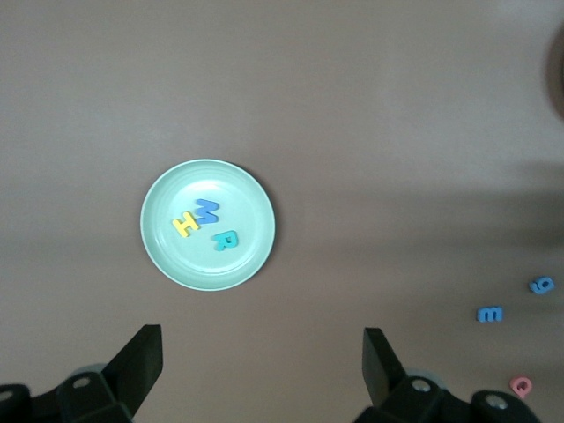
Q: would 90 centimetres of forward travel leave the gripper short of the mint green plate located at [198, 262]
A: no
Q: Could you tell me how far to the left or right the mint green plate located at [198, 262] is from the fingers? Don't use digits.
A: left: twelve centimetres
